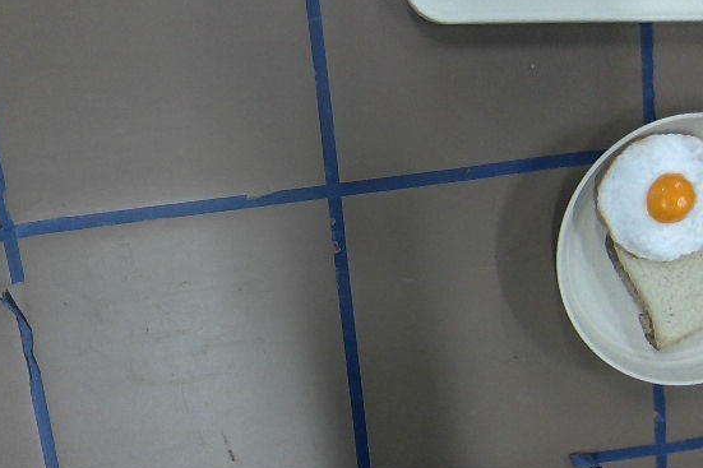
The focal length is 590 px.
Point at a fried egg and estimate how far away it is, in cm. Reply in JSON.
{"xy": [650, 190], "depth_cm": 41.6}
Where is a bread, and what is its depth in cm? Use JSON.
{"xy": [667, 287], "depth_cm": 43.8}
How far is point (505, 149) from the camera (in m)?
0.440
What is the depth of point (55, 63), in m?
0.419
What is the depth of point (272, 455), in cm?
46.5
